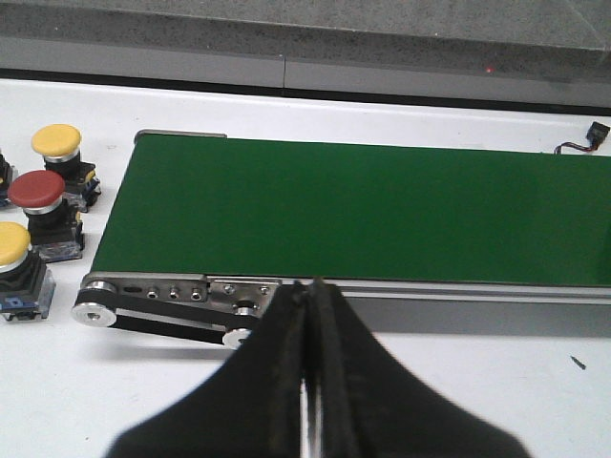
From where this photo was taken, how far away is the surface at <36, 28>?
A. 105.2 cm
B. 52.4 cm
B

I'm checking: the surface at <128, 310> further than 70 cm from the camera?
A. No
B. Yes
A

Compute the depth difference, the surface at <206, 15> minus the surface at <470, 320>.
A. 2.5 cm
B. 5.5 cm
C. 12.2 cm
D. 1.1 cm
C

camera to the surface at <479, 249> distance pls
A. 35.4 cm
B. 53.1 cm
A

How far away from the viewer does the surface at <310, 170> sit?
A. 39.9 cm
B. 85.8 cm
A

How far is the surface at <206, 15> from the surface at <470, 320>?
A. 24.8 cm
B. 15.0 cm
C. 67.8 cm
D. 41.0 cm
D

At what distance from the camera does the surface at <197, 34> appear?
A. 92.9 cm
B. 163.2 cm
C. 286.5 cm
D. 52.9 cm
D

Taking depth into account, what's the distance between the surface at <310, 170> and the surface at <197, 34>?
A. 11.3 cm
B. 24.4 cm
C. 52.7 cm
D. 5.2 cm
B

